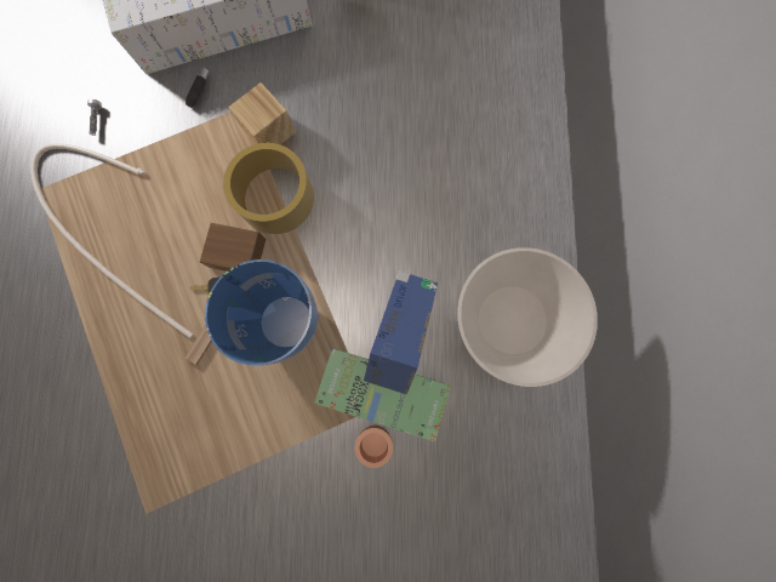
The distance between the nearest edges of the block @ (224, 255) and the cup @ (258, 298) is 24 millimetres.
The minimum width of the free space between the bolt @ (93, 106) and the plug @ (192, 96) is 104 millimetres.
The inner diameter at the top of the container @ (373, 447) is 30 millimetres.
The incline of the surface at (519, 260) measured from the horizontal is 61 deg.
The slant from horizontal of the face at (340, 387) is 0 deg.
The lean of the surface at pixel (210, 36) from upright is 0 deg.
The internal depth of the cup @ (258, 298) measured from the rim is 106 millimetres.
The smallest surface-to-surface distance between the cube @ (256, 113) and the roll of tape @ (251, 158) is 10 millimetres.
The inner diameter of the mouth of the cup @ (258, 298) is 92 millimetres.
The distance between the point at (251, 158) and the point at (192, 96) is 130 millimetres.
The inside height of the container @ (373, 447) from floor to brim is 24 millimetres.
